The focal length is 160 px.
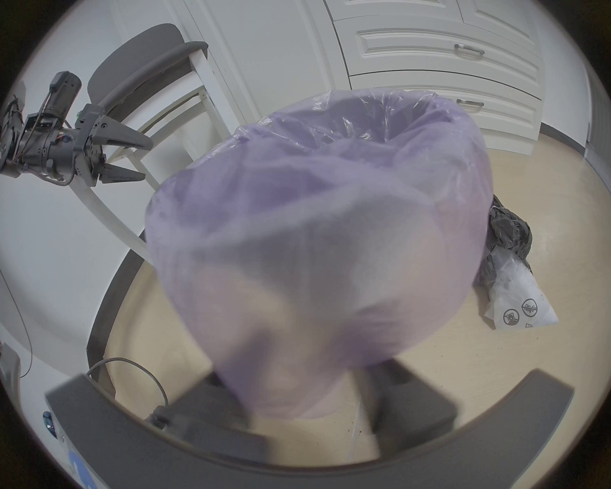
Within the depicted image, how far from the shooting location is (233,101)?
453 mm

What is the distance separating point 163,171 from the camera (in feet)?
2.315

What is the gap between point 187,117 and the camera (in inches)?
16.21

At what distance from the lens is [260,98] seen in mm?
447

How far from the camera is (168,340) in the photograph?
29.9cm

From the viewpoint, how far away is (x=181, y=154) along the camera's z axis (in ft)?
2.623
